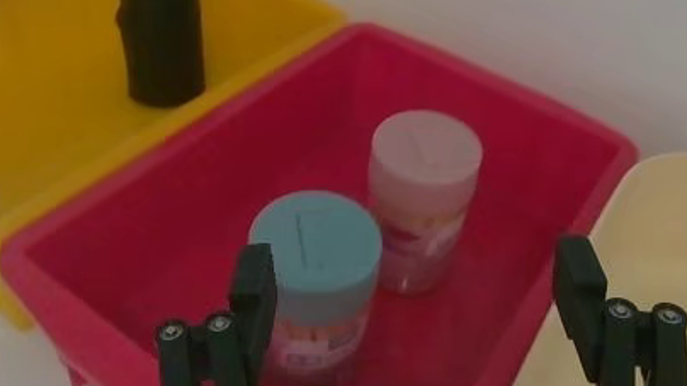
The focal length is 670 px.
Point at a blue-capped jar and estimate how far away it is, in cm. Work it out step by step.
Location: (317, 261)
Edges: (307, 192), (337, 366)
Apparent size = √((337 − 307)² + (366 − 192)²) = 177 px
Actual size ≈ 6.9 cm
Distance = focal length × actual size / apparent size = 670 × 6.9 / 177 = 26.1 cm
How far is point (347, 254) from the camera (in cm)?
24.6
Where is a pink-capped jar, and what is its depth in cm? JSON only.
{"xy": [427, 193], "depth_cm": 28.7}
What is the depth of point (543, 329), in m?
0.24
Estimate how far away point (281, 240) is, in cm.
24.7
